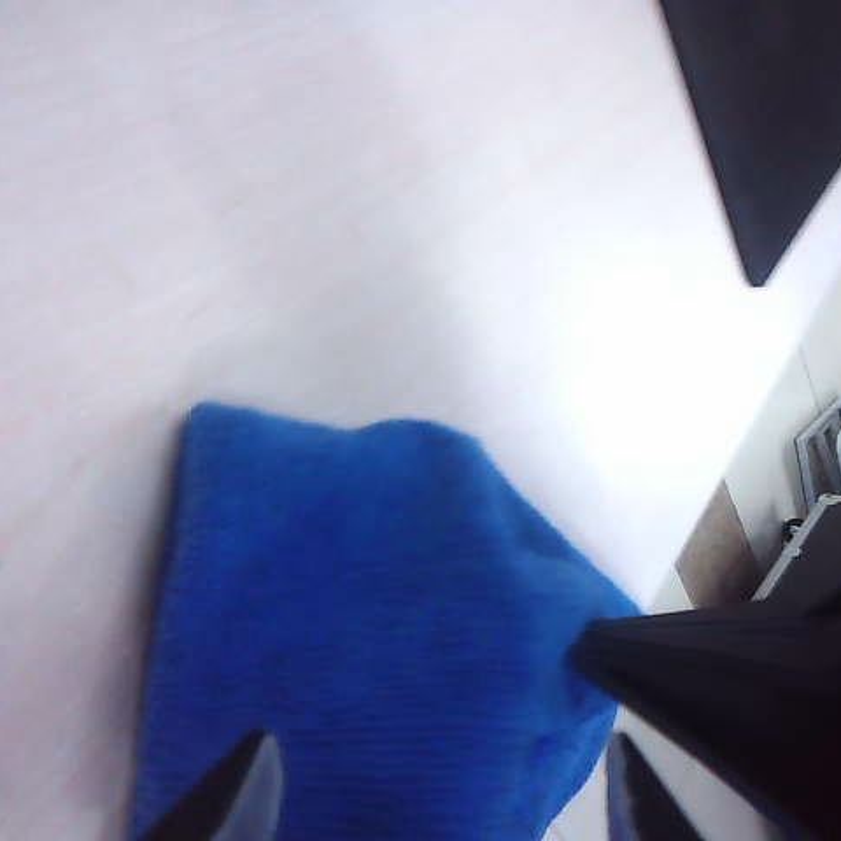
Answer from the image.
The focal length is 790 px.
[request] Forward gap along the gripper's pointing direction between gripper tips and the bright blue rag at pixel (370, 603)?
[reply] Close to 7.7 cm.
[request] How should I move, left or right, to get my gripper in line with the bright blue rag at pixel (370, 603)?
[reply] Hmm, left.
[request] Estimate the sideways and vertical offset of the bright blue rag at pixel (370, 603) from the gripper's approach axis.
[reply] It's 2.5 cm to the left and 4.8 cm down.
